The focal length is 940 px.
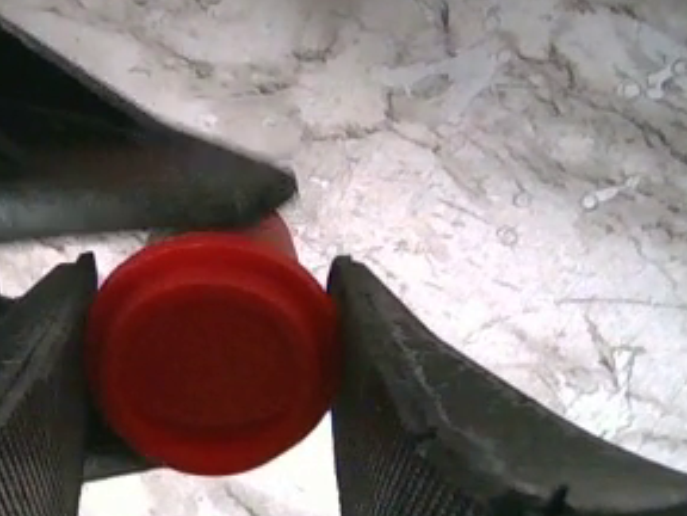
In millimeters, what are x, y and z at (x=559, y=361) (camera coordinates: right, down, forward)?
(65, 31, 300)

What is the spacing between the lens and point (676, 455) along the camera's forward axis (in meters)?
0.286

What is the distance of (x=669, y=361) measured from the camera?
286 mm

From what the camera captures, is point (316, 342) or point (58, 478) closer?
point (58, 478)

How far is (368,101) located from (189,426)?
0.710 feet

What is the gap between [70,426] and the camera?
0.112 meters

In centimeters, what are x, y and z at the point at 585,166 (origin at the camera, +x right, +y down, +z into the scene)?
(7.3, -2.9, 29.6)

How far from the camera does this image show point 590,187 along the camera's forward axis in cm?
29.6

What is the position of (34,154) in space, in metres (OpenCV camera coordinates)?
(-0.046, -0.015, 0.134)

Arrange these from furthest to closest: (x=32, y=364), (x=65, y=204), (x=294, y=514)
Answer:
(x=294, y=514) → (x=65, y=204) → (x=32, y=364)

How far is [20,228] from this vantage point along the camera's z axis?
0.407 feet

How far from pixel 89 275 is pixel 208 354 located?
0.022 meters

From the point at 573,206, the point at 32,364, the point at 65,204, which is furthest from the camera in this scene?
the point at 573,206

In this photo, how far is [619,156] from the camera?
292 mm

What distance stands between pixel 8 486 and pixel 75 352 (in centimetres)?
3.4

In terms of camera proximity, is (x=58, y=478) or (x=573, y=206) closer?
(x=58, y=478)

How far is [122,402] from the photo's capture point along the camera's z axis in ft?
0.415

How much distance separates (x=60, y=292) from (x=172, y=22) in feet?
0.875

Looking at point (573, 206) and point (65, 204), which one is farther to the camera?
point (573, 206)

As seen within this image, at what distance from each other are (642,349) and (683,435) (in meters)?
0.026

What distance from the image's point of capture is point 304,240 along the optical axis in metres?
0.340

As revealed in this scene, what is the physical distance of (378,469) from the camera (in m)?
0.095

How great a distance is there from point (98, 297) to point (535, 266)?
0.201 meters
